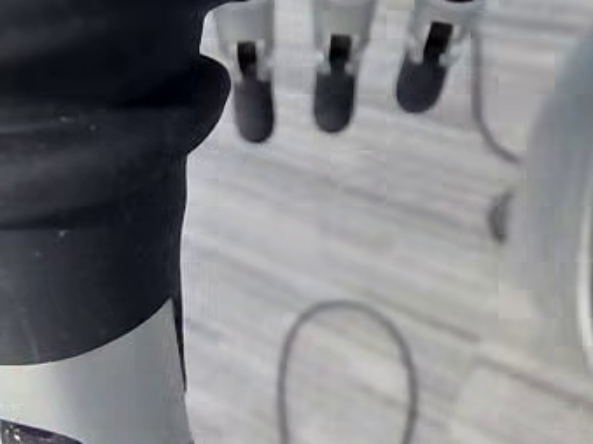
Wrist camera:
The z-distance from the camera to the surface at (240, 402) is 71 centimetres.
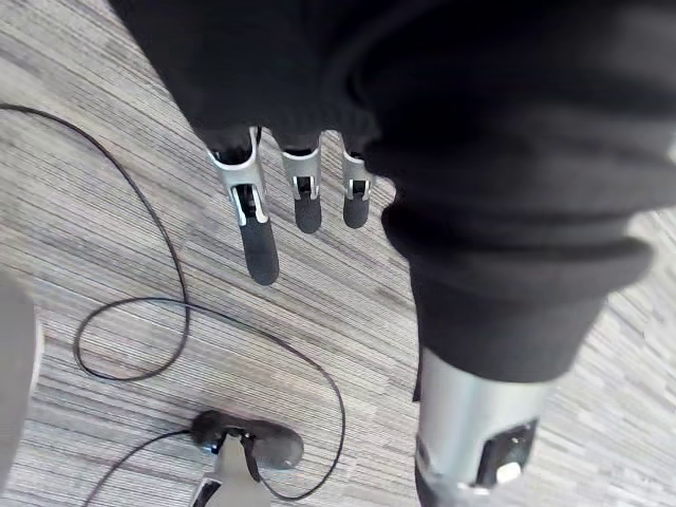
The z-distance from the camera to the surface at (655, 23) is 4 centimetres.
